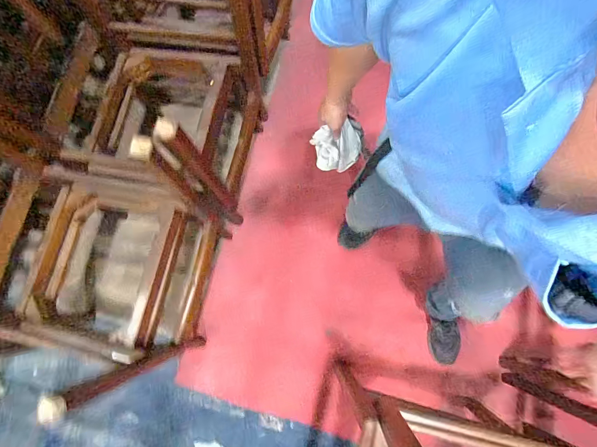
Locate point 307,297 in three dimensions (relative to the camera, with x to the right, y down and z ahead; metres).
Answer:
(0.040, 0.323, 1.494)

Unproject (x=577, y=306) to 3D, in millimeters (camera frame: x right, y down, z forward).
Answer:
(232, 69, 284)

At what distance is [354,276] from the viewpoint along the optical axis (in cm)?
152.4

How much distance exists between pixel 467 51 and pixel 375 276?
1361 mm

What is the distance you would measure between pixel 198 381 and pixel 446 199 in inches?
48.67

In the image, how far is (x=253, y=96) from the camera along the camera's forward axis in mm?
1186

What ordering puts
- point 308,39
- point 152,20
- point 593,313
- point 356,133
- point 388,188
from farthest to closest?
1. point 308,39
2. point 152,20
3. point 356,133
4. point 388,188
5. point 593,313

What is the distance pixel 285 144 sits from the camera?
4.905ft

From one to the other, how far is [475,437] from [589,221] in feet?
2.276

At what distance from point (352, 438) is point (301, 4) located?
161.4cm

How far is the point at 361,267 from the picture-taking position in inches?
60.16

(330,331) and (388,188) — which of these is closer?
(388,188)

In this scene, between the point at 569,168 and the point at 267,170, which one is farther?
the point at 267,170

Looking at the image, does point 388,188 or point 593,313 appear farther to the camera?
point 388,188

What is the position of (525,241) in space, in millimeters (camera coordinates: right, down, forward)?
(207, 17, 311)

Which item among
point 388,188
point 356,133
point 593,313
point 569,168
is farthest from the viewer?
point 356,133

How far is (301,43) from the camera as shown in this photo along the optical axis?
4.452ft

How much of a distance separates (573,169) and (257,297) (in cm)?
131.3

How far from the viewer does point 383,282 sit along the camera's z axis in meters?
1.499

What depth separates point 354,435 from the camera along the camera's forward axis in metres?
1.243

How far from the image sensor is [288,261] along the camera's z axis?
1506 millimetres

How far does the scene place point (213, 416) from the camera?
1.299m

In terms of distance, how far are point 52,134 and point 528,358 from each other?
1910mm
